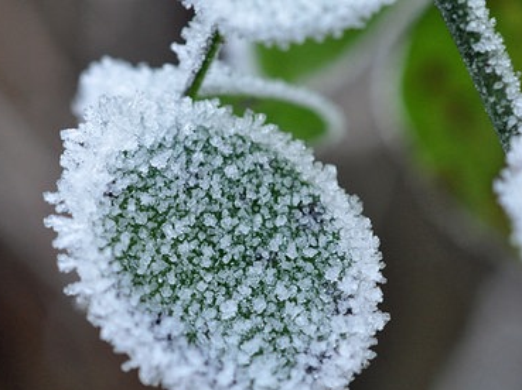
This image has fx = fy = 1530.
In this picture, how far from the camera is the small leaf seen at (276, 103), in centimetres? The small leaf seen at (276, 103) sits about 11.1 centimetres away.
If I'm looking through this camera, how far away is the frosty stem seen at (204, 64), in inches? 3.7 inches from the camera.
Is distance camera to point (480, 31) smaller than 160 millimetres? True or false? True
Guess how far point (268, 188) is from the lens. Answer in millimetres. The depth is 89 millimetres.
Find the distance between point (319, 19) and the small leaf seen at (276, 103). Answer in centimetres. About 2.6 centimetres.
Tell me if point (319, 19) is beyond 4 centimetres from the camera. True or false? True
